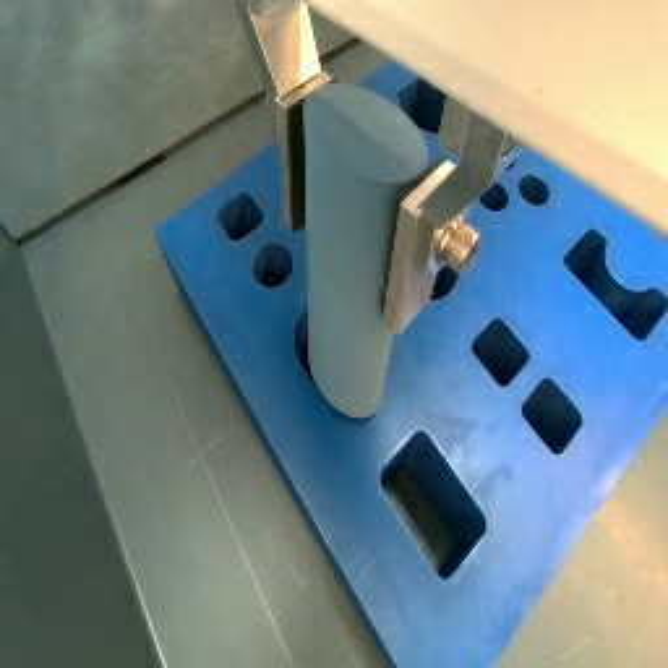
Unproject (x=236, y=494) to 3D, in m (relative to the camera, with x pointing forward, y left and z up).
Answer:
(0.223, 0.049, -0.065)

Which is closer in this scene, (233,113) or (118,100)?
(118,100)

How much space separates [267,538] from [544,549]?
0.131 m

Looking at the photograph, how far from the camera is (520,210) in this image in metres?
0.235

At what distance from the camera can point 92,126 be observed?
0.291m

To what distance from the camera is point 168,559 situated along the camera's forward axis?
21.0 cm

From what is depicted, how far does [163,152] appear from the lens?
0.318 meters

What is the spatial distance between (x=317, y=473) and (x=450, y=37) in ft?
0.457

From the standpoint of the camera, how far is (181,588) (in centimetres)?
20.6

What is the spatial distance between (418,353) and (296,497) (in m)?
0.078

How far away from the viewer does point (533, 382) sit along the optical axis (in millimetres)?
195

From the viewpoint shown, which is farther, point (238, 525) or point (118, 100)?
point (118, 100)

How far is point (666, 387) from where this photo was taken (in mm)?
194

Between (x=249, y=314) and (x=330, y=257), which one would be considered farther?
(x=249, y=314)

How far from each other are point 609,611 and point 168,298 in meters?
0.283

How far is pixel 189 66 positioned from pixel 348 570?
0.964 ft

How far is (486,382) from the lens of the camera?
19.5 cm

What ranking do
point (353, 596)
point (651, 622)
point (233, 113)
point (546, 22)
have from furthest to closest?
point (233, 113), point (651, 622), point (353, 596), point (546, 22)

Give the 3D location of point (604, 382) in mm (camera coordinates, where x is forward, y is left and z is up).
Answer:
(195, -134, -16)

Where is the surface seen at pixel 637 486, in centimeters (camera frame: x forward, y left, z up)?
(22.6, -17.4, -6.3)

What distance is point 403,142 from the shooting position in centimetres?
11.3

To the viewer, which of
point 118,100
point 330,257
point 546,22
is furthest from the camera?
point 118,100

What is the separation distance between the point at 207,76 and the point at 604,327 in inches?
11.83
